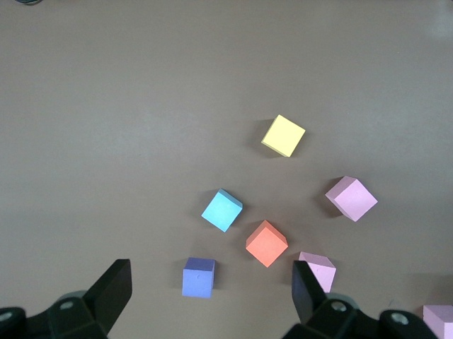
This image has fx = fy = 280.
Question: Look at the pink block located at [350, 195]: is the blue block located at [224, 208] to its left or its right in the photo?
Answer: left

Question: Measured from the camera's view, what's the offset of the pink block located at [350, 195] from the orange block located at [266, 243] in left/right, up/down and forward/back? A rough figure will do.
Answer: right by 16 centimeters, up by 10 centimeters and back by 2 centimeters

